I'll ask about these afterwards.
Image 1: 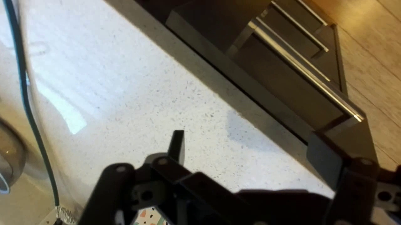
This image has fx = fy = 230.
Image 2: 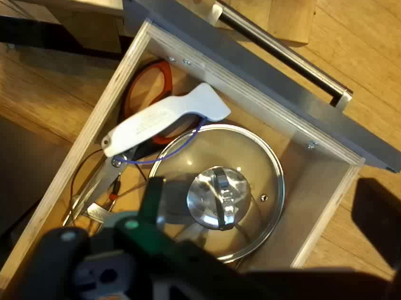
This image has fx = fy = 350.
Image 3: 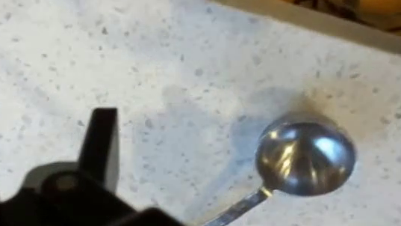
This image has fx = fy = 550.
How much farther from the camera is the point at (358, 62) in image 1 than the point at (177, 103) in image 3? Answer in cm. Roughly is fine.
78 cm
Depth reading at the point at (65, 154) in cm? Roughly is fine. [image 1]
46 cm
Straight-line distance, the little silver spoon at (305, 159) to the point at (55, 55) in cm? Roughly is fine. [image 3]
12 cm
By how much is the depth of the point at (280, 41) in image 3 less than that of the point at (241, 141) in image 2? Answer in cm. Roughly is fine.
20 cm
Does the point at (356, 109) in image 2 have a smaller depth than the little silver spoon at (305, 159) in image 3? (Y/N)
N
